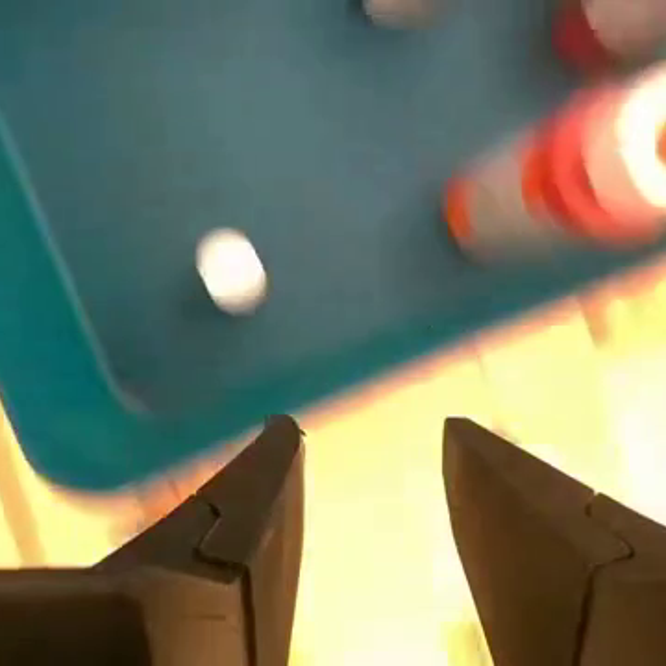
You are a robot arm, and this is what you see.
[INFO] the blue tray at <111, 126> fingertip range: 15 cm.
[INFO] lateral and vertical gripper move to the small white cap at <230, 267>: Left by 4 cm, then up by 1 cm.
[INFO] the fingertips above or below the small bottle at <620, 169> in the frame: Below.
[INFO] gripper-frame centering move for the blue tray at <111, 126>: Left by 8 cm, then up by 5 cm.
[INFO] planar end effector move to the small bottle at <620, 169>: Right by 5 cm, then up by 4 cm.
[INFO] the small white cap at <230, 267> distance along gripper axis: 8 cm.
